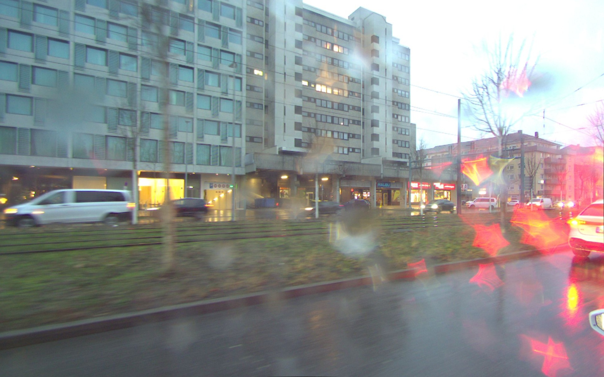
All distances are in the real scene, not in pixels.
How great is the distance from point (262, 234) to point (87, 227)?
7.01 m

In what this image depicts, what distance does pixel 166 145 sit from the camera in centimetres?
3432

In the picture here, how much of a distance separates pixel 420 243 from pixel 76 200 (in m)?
15.6

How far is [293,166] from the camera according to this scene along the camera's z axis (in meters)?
39.4

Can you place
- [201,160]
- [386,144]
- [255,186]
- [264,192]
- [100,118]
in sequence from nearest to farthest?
1. [100,118]
2. [201,160]
3. [264,192]
4. [255,186]
5. [386,144]

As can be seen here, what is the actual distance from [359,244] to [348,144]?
5532 cm

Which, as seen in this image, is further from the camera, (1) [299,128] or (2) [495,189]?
(1) [299,128]

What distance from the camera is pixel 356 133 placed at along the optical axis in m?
63.3

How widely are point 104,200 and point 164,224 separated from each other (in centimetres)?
424

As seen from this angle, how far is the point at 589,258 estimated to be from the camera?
271 inches

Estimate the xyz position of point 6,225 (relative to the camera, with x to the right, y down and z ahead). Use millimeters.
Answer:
(-11422, 1277, 11861)

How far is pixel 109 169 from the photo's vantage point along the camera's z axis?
3327cm

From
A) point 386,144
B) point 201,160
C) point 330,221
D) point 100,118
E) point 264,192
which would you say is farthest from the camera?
point 386,144

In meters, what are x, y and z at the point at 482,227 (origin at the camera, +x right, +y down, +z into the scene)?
(7.37, 1.46, 12.83)

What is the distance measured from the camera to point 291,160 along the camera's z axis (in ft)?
127

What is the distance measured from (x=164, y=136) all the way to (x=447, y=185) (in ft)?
166

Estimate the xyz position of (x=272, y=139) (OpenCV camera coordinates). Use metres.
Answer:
(-5.28, -8.26, 51.40)

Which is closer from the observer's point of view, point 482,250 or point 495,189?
point 482,250

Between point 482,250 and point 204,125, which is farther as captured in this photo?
point 204,125

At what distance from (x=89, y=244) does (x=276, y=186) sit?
40.2 meters

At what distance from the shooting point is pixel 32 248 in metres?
7.07

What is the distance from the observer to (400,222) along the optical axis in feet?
47.5

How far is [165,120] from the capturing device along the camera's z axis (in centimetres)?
3440
